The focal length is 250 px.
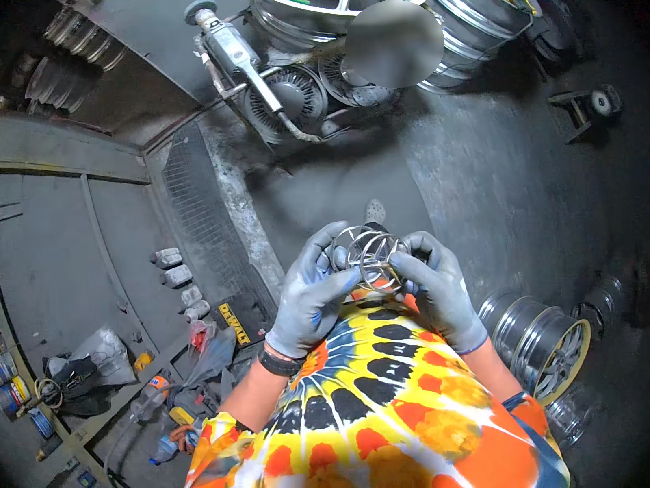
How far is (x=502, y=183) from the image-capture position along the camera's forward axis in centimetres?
112.2

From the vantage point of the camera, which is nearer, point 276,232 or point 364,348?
point 364,348

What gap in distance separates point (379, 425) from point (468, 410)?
0.277ft

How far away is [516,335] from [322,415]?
131.3cm

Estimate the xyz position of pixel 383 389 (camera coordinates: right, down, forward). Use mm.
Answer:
(59, 144, 213)

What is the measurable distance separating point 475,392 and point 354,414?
124 mm

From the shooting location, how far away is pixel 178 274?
1.085 metres

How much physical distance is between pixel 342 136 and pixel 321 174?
220 millimetres

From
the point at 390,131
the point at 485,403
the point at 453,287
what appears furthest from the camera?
the point at 390,131

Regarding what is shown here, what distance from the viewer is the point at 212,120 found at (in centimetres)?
114.7

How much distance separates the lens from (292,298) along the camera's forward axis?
0.911ft

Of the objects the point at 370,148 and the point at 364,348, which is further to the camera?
the point at 370,148

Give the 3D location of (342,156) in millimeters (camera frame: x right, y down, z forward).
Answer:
(88, -426, 1164)

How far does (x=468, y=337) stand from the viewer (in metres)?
0.261

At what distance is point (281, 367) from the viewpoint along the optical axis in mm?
292

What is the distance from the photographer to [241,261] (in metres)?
1.225

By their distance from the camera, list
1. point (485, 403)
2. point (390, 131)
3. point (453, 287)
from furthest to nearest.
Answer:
point (390, 131), point (453, 287), point (485, 403)

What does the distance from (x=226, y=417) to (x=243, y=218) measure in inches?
41.63

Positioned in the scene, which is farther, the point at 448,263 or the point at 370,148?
the point at 370,148

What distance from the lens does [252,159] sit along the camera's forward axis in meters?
1.175

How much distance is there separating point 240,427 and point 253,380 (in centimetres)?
7.6

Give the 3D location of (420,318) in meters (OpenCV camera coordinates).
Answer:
(0.142, 0.109, 0.338)

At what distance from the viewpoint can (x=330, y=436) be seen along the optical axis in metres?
0.161
